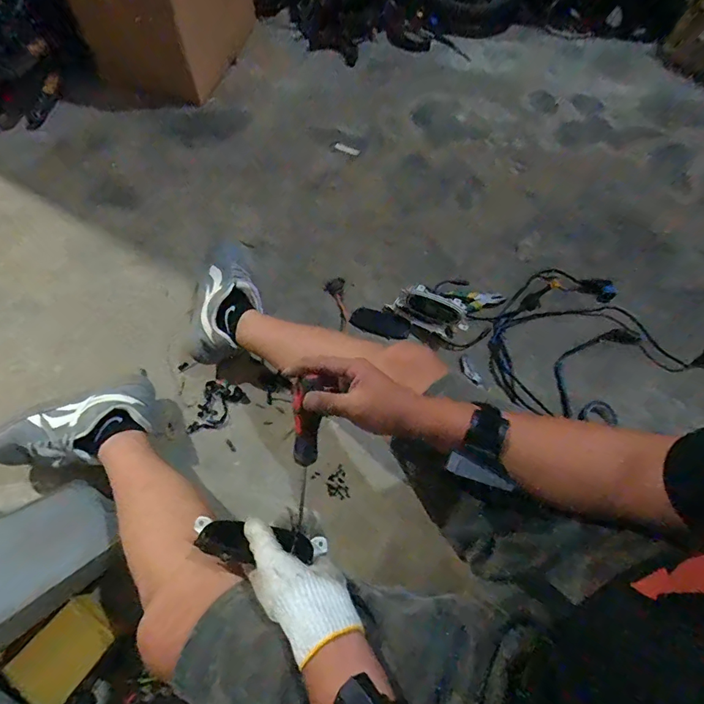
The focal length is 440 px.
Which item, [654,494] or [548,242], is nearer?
[654,494]

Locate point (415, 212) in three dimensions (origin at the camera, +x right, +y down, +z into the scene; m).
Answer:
(0.154, -0.339, 1.068)

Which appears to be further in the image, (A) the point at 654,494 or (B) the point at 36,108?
(B) the point at 36,108

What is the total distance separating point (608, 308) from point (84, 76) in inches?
54.90

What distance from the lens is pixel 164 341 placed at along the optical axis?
936mm

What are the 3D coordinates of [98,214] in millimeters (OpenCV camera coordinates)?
(-617, -335, 1071)

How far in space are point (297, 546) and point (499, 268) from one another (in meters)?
0.842

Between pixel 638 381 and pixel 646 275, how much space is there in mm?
263

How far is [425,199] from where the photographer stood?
3.381 feet

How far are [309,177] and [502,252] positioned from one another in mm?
508

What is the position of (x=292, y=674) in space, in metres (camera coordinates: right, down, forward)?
(-0.054, 0.292, 0.398)

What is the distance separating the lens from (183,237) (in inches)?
41.54

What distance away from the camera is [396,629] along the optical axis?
17.00 inches

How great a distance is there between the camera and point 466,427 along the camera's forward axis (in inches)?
18.05

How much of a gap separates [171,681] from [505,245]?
1.008 metres

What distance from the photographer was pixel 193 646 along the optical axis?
0.428 meters

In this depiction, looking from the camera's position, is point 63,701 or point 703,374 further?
point 703,374

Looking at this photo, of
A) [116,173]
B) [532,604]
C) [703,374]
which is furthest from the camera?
[116,173]

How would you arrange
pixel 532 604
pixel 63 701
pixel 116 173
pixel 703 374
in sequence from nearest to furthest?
pixel 532 604, pixel 63 701, pixel 703 374, pixel 116 173

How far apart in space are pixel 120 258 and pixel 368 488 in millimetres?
711

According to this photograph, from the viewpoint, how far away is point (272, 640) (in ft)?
1.380

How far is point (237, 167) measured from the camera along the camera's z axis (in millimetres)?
1046

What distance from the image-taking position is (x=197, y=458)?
80.2 centimetres
